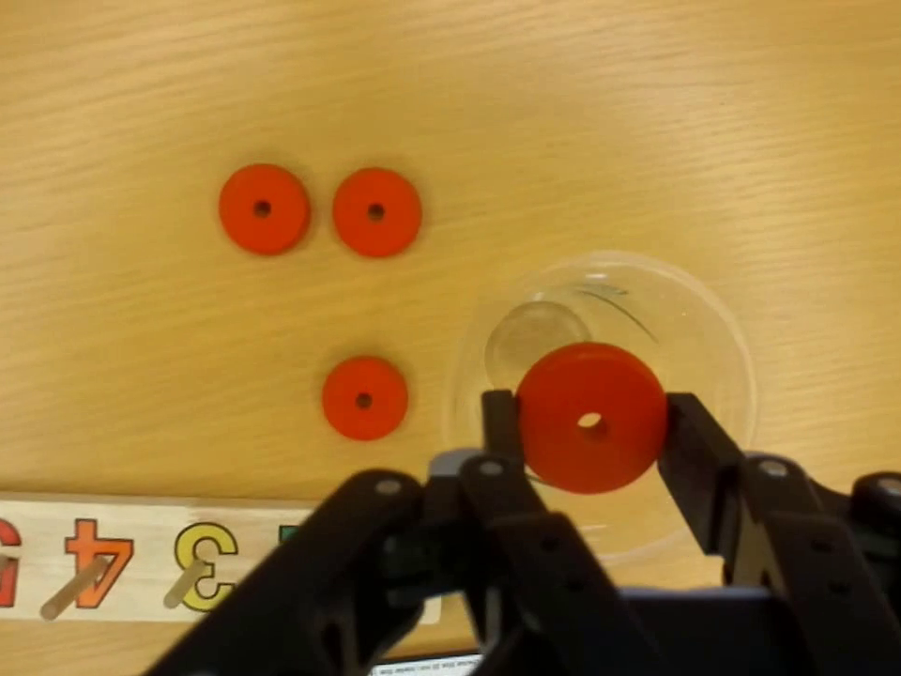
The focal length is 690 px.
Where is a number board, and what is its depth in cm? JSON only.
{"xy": [53, 531], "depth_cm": 29.6}
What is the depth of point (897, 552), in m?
0.114
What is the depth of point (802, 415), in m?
0.317
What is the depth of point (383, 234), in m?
0.285
